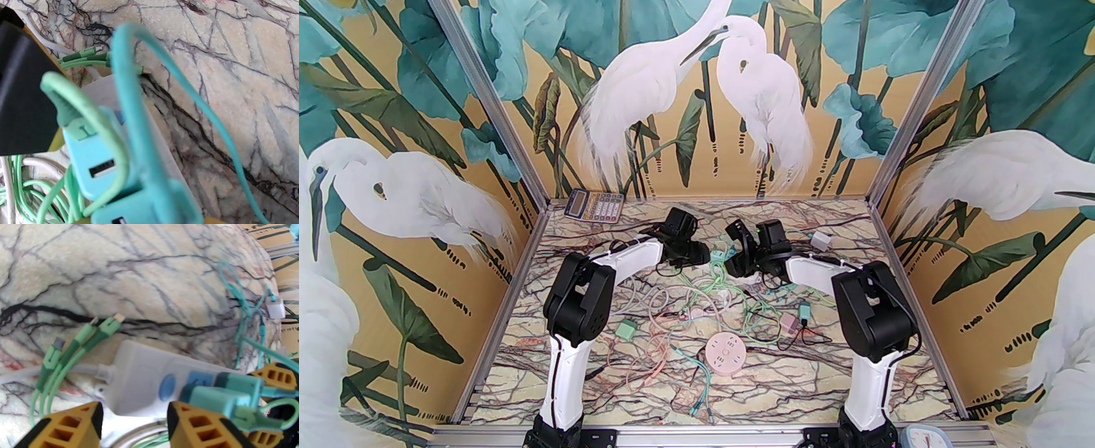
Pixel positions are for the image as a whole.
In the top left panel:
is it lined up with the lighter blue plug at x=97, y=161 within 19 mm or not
no
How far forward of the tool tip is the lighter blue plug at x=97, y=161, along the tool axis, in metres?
0.013 m forward.
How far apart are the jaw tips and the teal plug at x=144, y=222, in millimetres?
Distance is 18 mm.
